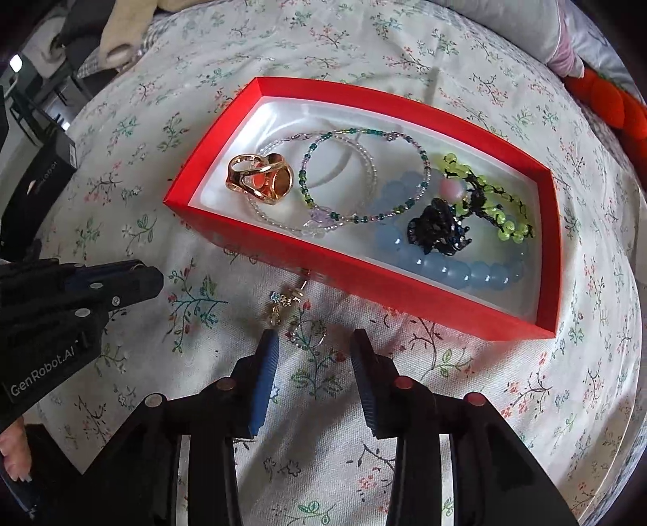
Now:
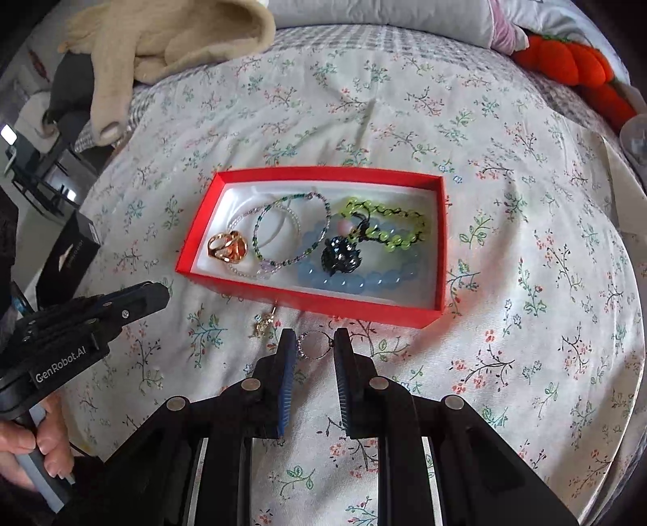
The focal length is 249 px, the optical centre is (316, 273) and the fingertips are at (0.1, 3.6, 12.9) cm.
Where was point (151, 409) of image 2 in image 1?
[112, 397]
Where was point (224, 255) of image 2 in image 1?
[252, 187]
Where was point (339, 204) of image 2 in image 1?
[432, 158]
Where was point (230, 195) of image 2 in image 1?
[266, 112]
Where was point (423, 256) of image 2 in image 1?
[529, 256]
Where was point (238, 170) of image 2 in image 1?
[287, 78]
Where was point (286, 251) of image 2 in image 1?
[352, 202]
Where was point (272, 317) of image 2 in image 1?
[300, 295]
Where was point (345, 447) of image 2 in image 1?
[377, 479]
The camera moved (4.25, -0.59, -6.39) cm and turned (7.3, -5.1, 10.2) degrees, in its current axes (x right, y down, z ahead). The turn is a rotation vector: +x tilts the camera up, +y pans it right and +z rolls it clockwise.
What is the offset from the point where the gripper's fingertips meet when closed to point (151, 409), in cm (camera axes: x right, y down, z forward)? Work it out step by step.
Same point in image 1: (112, 397)
Lens distortion: too large to triangulate
Depth by eye ≈ 18.0 cm
Right of the camera ≈ -16.5 cm
Down from the camera ≈ 13.6 cm
From the fingertips = (right, down, depth) - fingertips = (-16.5, 13.6, 18.0) - (0.1, 3.6, 12.9) = (-16.6, 10.0, 5.1) cm
Would closing now pinch that exact spot? no
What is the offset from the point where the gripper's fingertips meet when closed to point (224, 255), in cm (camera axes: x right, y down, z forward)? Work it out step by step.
Same point in image 1: (252, 187)
Lens distortion: small
Corrected for the turn = (252, 187) rotated by (-7.3, 5.1, -10.2) degrees = (266, 232)
Shift in x = 266 - 224 = 42 px
Pixels from centre = 266 - 316 = -50 px
Depth = (focal length * move right - pixels from centre * move ahead) / shift = (249 * 4.25 - (-50) * (-6.39)) / 42 = (1058.25 - 319.5) / 42 = 738.75 / 42 = 17.6 cm
Right of the camera ≈ -6.8 cm
Down from the camera ≈ -1.3 cm
From the fingertips = (right, down, depth) - fingertips = (-6.8, -1.3, 17.6) - (0.1, 3.6, 12.9) = (-6.9, -4.9, 4.7) cm
Would closing now pinch that exact spot? no
